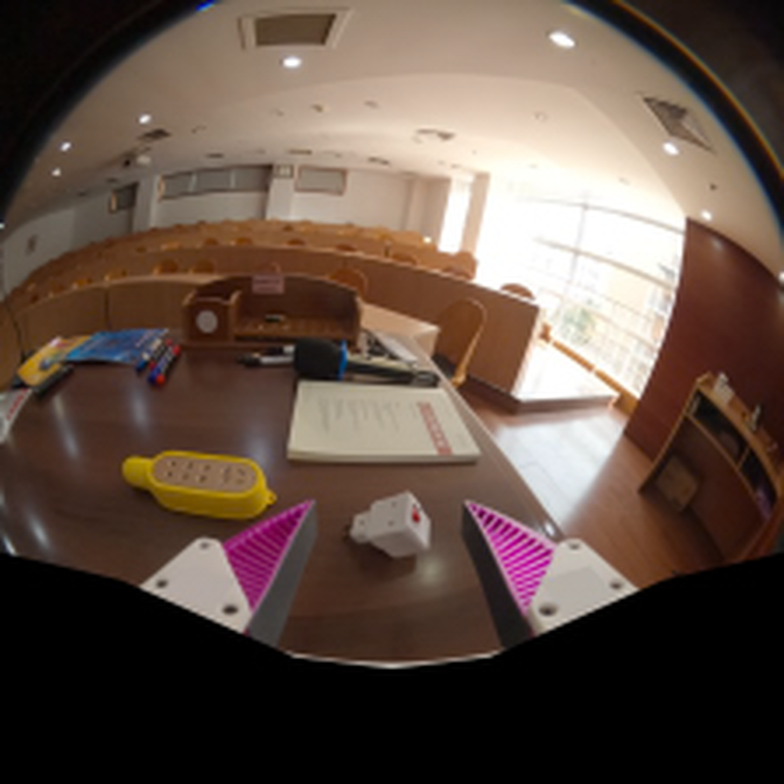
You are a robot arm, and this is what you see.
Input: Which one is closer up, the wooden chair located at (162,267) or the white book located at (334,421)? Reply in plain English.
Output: Closer: the white book
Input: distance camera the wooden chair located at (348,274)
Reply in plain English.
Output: Depth: 2551 millimeters.
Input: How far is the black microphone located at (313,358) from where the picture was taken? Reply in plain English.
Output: That's 510 millimeters.
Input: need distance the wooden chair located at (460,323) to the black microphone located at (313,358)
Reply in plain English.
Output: roughly 1733 millimeters
